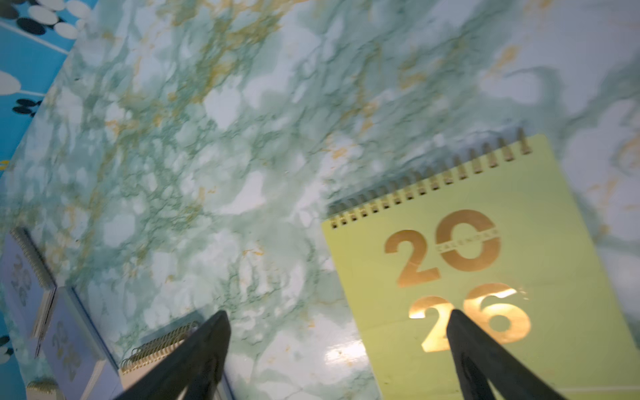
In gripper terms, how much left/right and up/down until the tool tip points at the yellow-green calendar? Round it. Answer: 9 centimeters to the right; 0 centimeters up
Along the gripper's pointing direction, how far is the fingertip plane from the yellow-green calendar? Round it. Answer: around 5 centimeters
